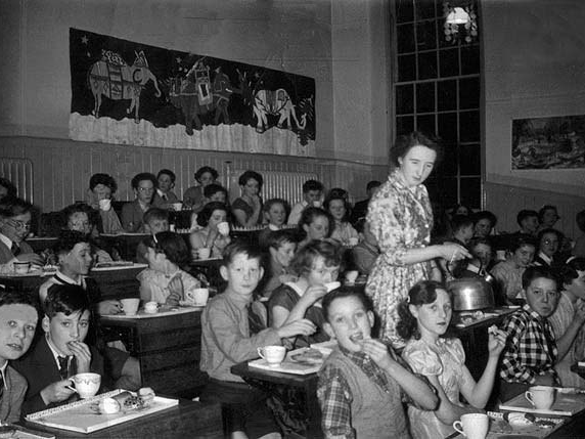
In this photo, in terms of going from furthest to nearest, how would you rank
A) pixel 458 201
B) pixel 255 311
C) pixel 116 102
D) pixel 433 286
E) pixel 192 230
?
pixel 458 201 > pixel 116 102 > pixel 192 230 > pixel 255 311 > pixel 433 286

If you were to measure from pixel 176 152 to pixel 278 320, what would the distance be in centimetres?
637

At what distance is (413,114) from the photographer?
495 inches

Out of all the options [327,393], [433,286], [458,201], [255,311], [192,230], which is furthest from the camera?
[458,201]

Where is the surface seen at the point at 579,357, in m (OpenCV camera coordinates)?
(1.70, 0.82, 4.29)

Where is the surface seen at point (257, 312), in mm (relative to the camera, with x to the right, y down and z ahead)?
(-202, 532, 4111)

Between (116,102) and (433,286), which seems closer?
(433,286)

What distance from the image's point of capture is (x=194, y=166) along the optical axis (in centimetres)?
1016

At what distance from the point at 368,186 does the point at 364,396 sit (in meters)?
8.15

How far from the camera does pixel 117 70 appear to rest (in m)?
8.89

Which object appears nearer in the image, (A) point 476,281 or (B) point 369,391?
(B) point 369,391

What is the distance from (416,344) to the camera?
3.06m

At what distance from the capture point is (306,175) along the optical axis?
1211cm

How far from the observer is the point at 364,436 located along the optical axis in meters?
2.58

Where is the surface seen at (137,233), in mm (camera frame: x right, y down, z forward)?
(-1545, 143, 7145)

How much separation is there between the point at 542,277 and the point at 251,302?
1684mm

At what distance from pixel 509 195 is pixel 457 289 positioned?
25.5 ft

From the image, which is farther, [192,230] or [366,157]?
[366,157]

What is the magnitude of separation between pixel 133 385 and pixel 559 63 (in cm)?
911

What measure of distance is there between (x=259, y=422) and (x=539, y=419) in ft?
4.29

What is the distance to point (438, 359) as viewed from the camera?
300 cm

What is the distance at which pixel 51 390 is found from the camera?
8.55ft

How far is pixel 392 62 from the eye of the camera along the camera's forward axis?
1269cm
